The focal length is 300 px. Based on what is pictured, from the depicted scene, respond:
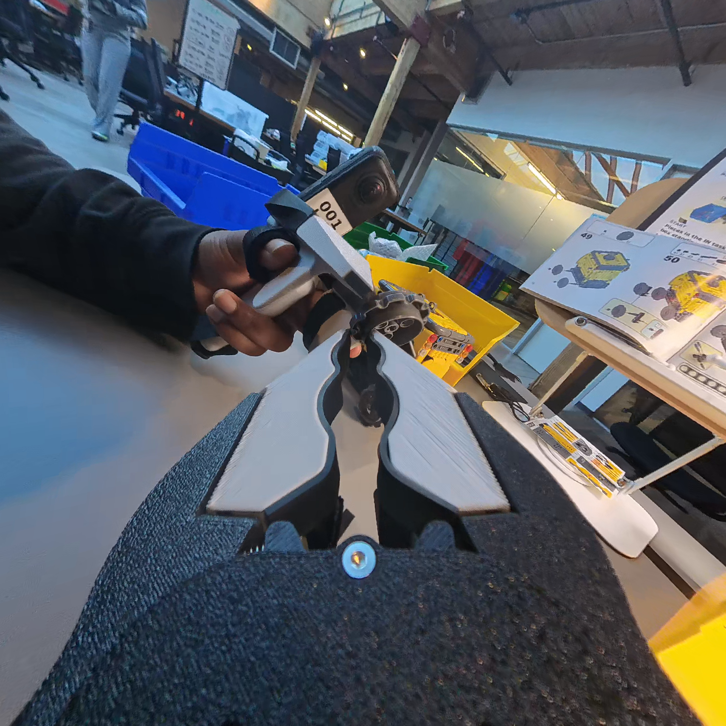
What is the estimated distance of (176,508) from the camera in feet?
0.207

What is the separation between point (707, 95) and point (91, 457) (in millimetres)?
4976

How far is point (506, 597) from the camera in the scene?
47 mm

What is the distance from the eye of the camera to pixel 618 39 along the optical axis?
10.760 ft

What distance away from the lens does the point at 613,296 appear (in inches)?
13.61

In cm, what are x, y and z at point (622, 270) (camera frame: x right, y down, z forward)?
(30.4, -10.8, 35.6)

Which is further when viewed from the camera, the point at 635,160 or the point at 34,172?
the point at 635,160

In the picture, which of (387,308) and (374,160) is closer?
(387,308)

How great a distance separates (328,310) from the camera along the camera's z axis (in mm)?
215

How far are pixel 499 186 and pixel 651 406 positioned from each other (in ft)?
13.969

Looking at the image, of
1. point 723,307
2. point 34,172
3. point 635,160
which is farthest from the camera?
point 635,160

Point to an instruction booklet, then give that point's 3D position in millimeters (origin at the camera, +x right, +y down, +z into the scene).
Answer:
(648,283), at (313, -87, 334)

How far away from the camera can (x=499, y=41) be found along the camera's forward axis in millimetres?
4257

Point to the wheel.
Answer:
(395, 314)

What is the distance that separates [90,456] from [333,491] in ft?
0.541

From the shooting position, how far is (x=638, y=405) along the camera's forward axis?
3.164m

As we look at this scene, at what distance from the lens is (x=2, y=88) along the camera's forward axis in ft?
9.139

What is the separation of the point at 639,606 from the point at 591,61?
5.622m

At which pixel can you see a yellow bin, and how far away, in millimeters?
(471, 314), 629 millimeters

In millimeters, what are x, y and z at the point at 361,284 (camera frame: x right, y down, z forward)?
(-1, -34, 130)
